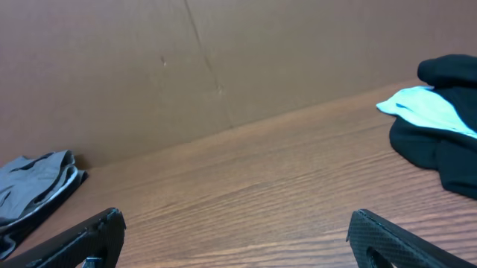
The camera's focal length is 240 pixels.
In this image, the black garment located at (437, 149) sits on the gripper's right.
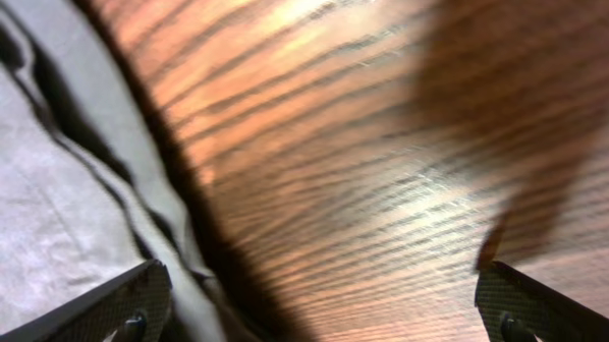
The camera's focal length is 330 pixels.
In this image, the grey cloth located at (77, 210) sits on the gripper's left.
